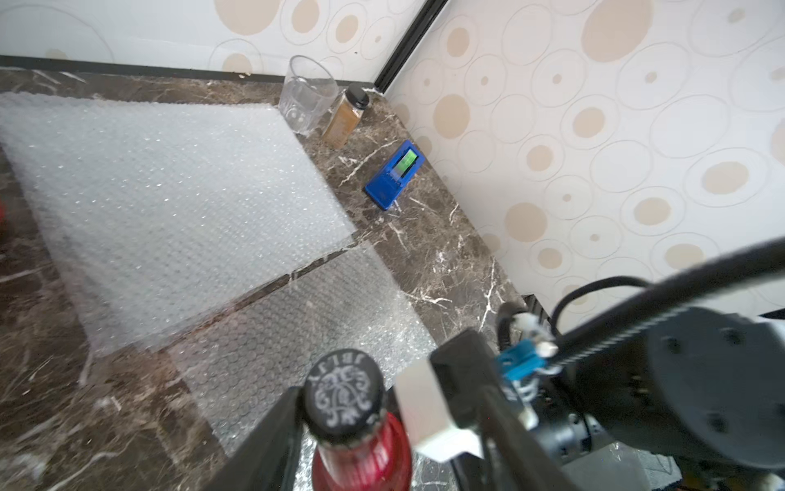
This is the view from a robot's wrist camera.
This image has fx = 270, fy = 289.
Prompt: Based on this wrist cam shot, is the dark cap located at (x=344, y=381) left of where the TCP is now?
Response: Yes

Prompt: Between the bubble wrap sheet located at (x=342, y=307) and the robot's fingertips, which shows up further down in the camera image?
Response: The robot's fingertips are further down in the camera image.

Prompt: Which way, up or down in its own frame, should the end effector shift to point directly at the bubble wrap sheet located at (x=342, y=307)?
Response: Move the gripper down.

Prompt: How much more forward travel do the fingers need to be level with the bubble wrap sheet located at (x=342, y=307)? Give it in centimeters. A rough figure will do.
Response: Still 25cm.

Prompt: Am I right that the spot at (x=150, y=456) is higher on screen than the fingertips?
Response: No.

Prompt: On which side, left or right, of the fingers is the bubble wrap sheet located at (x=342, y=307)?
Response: My answer: left.

